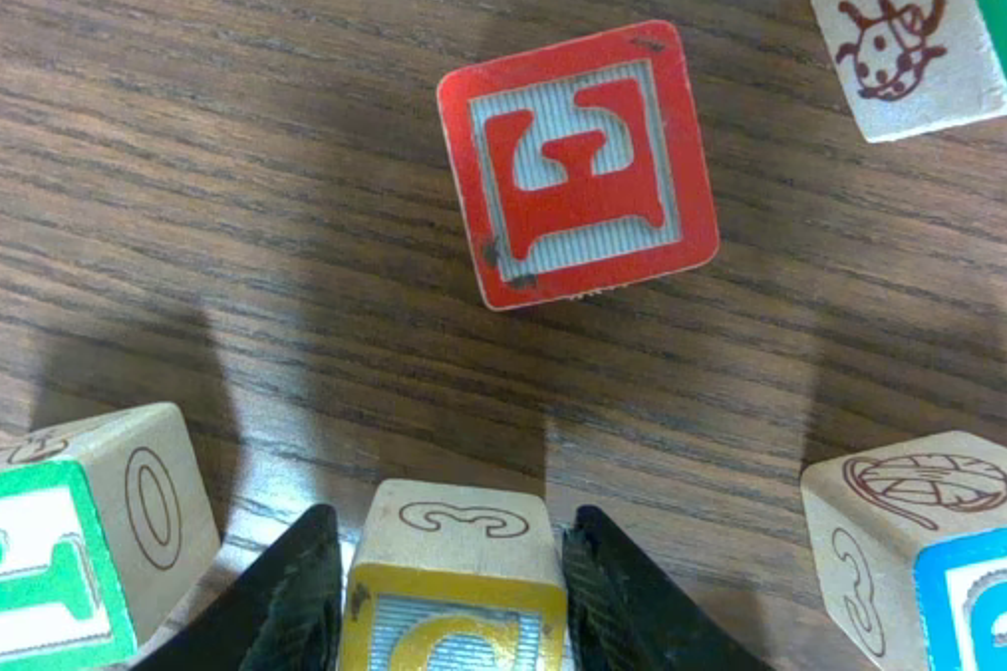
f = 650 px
Can you estimate how wide the red-framed cube at (x=569, y=116) actually is, in millimeters? A rough figure will do.
Answer: 30 mm
Range to the red-framed cube at (x=569, y=116), in millimeters? A rough figure will do.
Answer: 78 mm
